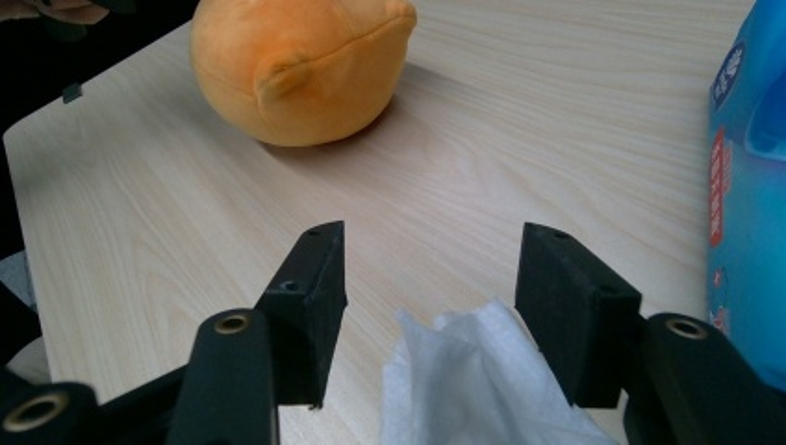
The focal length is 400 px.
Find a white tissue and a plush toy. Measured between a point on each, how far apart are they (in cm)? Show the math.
White tissue: at (473, 394), depth ~ 15.2 cm
Plush toy: at (299, 60), depth ~ 20.3 cm
Difference across the image ~ 16.7 cm
Depth difference = 20.3 - 15.2 = 5.1 cm
Total distance = sqrt(difference across the image**2 + depth difference**2) = sqrt(16.7**2 + 5.1**2) = 17.5 cm
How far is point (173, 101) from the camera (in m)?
0.397
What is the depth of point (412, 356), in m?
0.165
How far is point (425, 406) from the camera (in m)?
0.151
